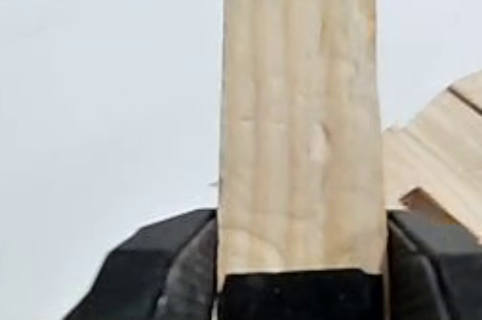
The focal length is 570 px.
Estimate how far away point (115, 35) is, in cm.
34.6
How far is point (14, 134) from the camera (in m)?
0.303
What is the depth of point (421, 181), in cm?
25.8
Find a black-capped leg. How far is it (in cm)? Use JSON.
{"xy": [298, 21], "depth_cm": 10.6}
